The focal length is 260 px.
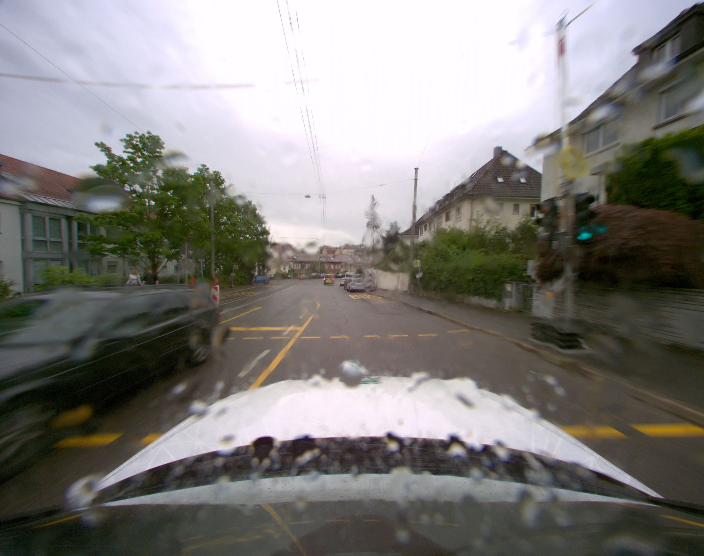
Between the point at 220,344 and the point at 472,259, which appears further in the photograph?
the point at 472,259

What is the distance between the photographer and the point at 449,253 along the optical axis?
45.0 feet

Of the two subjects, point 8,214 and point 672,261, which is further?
point 8,214

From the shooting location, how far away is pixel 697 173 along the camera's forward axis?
569cm

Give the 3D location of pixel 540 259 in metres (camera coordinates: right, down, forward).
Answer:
(5.07, -0.47, 7.26)

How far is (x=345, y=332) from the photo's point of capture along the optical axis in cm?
763

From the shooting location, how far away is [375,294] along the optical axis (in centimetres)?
2303

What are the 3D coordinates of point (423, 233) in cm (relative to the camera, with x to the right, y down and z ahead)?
(1016, -659, 4057)

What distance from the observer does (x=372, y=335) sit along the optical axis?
7.16 metres

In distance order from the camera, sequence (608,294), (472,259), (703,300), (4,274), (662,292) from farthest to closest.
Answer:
(4,274), (472,259), (608,294), (662,292), (703,300)

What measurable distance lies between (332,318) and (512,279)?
727cm

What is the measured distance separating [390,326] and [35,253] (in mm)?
22344

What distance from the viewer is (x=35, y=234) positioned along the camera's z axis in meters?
16.2

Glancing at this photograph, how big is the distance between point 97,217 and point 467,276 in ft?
86.3

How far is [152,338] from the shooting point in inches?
141

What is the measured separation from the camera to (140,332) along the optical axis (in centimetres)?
344

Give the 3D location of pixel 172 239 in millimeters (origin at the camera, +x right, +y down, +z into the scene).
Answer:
(-14813, -2955, 21146)

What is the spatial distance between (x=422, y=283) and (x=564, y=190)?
46.2ft

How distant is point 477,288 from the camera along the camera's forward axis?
1214 centimetres

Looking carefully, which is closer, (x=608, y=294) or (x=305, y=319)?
(x=608, y=294)

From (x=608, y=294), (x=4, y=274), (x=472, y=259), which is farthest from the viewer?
(x=4, y=274)

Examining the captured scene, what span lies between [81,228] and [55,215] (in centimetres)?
376

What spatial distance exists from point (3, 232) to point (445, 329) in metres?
24.1
